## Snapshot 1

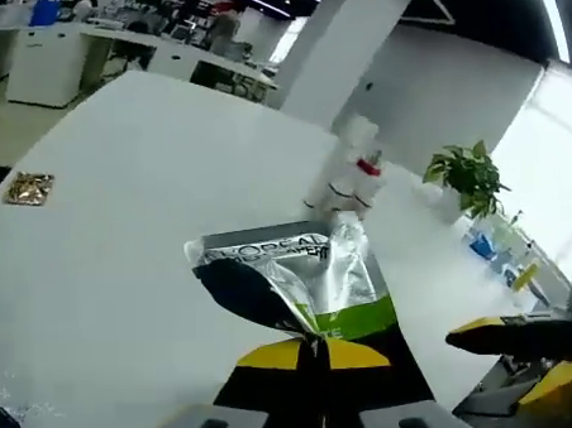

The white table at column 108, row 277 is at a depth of 0.197 m.
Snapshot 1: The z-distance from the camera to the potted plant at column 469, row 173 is 0.898 m.
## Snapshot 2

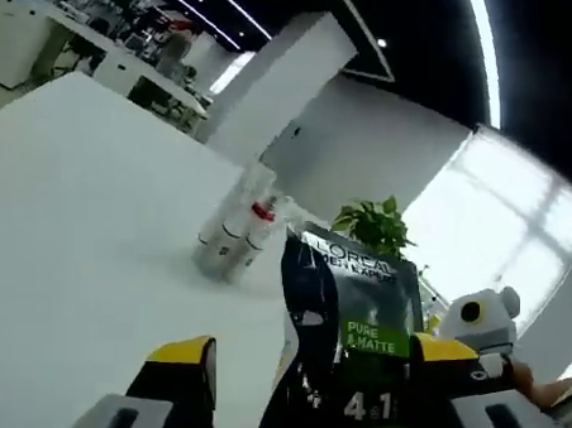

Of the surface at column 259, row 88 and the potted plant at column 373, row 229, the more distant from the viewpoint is the surface at column 259, row 88.
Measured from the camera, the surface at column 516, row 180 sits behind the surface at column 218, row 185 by 1.041 m.
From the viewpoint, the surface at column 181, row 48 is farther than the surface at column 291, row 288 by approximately 3.081 m.
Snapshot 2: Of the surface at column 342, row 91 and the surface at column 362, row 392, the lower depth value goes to the surface at column 362, row 392.
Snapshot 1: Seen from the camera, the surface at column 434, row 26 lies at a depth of 2.467 m.
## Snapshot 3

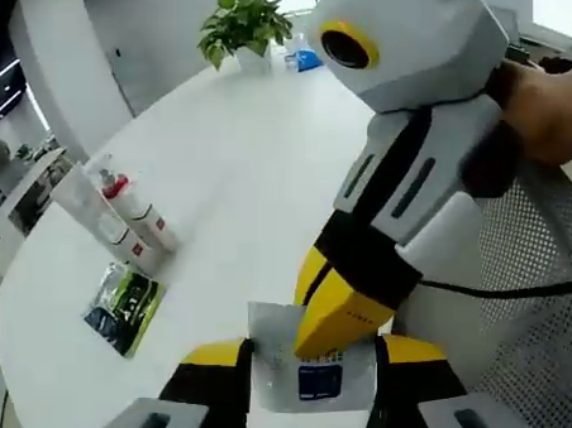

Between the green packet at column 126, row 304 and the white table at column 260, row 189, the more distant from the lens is the white table.
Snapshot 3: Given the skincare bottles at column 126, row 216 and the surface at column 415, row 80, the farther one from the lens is the skincare bottles at column 126, row 216.
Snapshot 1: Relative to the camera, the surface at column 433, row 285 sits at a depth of 0.451 m.
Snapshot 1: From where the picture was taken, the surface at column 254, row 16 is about 4.785 m away.
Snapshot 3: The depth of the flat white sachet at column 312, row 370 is 0.111 m.
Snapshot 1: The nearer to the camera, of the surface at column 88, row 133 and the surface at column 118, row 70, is the surface at column 88, row 133.
